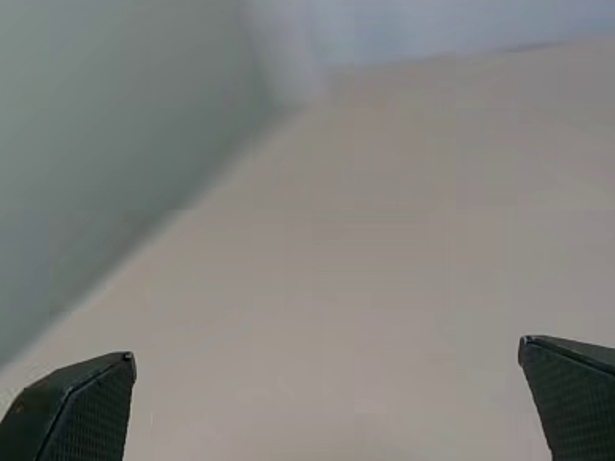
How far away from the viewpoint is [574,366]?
3.47 inches

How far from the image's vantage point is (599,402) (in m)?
0.082

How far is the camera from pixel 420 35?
923 mm

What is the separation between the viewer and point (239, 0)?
94.6 cm

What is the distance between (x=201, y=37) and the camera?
35.24 inches
